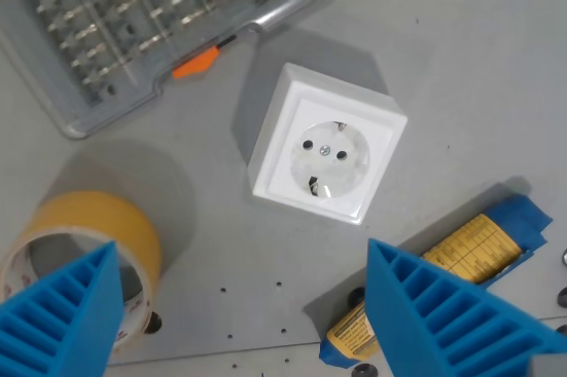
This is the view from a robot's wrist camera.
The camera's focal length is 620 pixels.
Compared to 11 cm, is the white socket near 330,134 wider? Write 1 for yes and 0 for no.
0
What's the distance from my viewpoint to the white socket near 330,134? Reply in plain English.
About 32.0 cm from the camera.
